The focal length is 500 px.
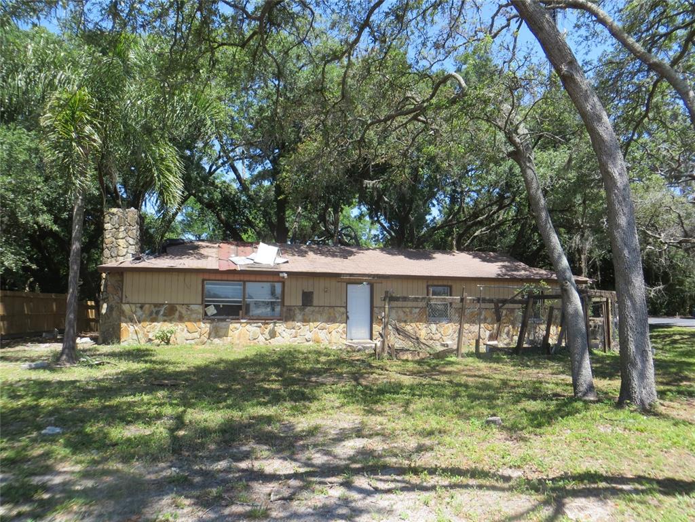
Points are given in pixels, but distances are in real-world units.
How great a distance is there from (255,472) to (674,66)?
1109 cm

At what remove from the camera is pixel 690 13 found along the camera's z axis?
9.92m

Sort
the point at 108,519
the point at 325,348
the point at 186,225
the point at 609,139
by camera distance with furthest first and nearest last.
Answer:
the point at 186,225, the point at 325,348, the point at 609,139, the point at 108,519

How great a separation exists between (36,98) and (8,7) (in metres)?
5.93

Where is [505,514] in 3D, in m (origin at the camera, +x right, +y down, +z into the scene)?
(1.20, 1.92, 3.77)

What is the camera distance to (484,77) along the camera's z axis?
1010 centimetres

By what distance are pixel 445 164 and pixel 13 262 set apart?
40.5 feet

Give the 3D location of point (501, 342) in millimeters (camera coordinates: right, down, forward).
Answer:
(4566, 2429, 14750)

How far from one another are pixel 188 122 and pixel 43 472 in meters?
9.48

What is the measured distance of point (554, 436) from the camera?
5.71 metres

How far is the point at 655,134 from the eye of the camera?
1350 centimetres

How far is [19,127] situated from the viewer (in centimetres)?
1310

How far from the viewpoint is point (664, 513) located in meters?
3.74

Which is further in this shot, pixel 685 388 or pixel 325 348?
pixel 325 348

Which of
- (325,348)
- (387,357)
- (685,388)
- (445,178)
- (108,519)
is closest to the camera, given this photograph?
(108,519)

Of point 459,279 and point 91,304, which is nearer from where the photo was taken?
point 459,279

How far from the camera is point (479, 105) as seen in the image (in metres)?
9.42

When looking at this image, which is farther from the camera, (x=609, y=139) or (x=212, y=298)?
(x=212, y=298)

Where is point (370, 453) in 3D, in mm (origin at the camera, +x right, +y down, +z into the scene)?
(247, 2025, 5246)

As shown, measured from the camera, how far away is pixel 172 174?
11.7m

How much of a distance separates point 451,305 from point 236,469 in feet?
39.2

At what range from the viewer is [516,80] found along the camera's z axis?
9.57 meters

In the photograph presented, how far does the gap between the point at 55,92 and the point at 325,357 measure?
27.5 ft
